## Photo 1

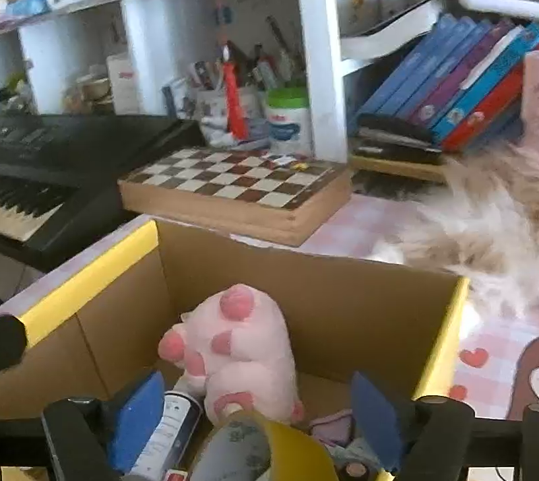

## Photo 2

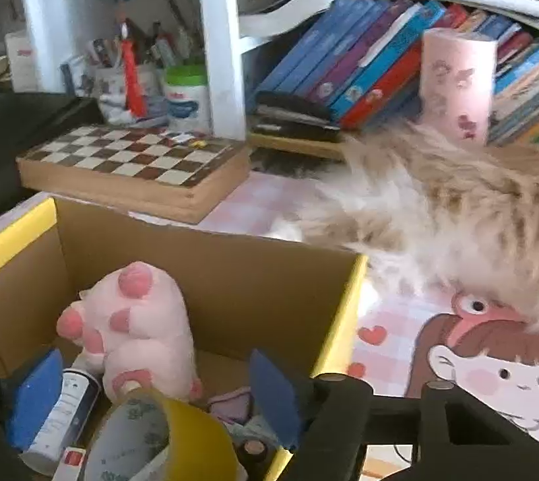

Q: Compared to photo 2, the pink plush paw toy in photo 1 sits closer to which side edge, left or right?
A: right
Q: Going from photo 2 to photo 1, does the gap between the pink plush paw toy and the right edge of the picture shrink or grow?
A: shrink
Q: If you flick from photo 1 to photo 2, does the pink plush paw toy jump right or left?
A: left
